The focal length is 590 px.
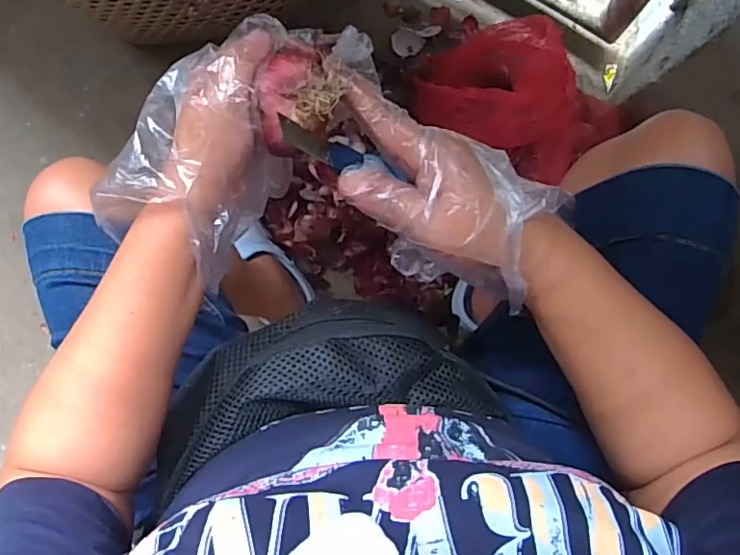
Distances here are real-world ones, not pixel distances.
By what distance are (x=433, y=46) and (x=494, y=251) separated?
0.603 meters

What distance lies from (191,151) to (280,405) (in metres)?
0.166

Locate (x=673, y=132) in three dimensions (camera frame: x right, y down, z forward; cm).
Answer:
(20.7, -8.3, 34.9)

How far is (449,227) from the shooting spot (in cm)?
28.9

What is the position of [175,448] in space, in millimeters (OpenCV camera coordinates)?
(-125, 121, 377)

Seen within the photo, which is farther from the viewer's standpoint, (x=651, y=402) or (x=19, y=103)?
(x=19, y=103)

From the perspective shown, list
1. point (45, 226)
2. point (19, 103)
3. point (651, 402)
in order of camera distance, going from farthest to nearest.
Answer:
point (19, 103) > point (45, 226) > point (651, 402)

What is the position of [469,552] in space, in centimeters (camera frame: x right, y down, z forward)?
(4.6, 11.5, 22.6)

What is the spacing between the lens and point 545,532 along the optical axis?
0.746ft

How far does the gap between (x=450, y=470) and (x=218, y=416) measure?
16.5 centimetres

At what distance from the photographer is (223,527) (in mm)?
230

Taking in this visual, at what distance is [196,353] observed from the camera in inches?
17.26

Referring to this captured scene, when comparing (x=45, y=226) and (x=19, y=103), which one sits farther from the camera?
(x=19, y=103)

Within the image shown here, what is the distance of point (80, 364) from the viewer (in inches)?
11.32

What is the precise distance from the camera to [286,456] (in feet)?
1.027

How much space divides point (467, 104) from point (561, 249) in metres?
0.405

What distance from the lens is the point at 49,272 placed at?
1.351ft

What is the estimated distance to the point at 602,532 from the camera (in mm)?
221

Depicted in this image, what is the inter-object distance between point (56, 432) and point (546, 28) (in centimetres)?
62.3

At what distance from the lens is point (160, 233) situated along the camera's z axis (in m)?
0.295

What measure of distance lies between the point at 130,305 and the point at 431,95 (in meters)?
0.538

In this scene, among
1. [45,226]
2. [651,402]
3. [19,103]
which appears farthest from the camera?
[19,103]
